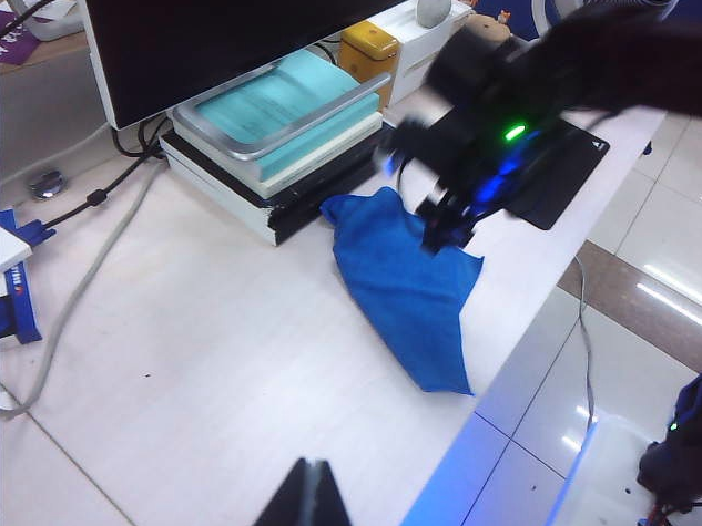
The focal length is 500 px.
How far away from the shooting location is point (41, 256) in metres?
0.611

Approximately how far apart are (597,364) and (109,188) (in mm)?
1466

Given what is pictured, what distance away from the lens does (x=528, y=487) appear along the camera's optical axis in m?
1.293

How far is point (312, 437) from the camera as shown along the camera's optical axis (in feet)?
1.698

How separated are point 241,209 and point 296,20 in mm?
244

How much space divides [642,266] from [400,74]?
4.759 feet

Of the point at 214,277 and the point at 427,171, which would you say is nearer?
the point at 427,171

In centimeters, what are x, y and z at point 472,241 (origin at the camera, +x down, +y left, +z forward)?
(-3.1, -17.8, 73.2)

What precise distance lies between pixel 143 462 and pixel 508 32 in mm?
994

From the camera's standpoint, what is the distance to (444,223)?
0.458 metres

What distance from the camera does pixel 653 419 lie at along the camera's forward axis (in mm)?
1468

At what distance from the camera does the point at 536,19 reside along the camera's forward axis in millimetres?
956

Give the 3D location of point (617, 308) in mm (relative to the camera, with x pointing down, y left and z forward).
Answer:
(156, -914, 1719)

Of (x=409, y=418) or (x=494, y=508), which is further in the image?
(x=494, y=508)

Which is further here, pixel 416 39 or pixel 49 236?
pixel 416 39

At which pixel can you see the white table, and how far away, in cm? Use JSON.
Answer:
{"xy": [197, 364], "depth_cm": 55.1}

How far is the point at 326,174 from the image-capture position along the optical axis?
709 mm

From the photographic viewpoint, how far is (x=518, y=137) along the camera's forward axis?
388 mm
